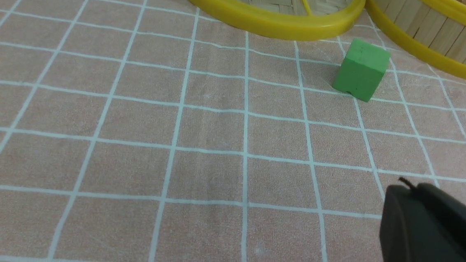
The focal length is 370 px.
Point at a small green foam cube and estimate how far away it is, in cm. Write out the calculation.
Pixel: (366, 59)
Edge pixels: (351, 94), (373, 45)
Size in pixels = √((373 − 351)² + (94 − 45)²) = 54 px
True size ≈ 4.8 cm
Depth = focal length × true size ÷ size in pixels = 370 × 4.8 ÷ 54 = 32.9 cm
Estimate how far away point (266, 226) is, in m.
0.226
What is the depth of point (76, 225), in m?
0.203
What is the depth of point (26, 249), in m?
0.189
